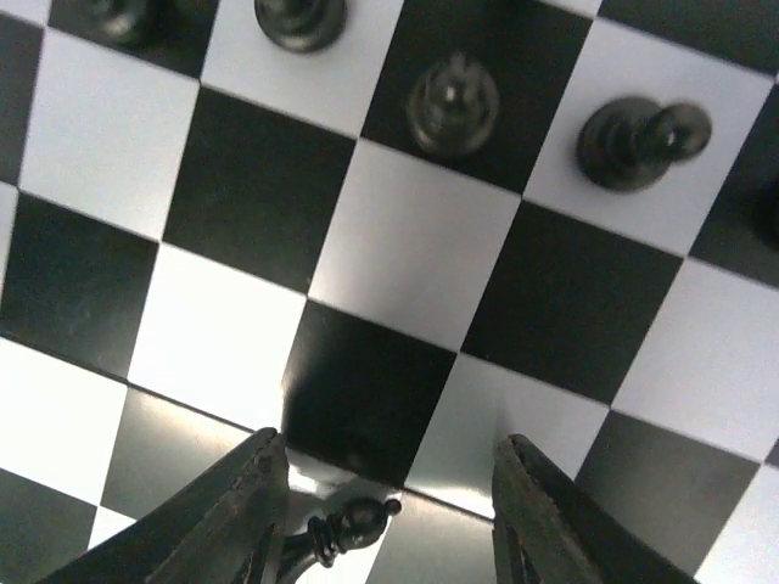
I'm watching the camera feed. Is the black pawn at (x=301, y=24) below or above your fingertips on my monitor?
Above
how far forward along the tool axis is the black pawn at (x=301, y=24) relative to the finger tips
20 mm
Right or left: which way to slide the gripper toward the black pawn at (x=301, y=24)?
Left
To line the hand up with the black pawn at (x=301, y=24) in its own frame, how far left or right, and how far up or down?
16 mm to the left, 76 mm up
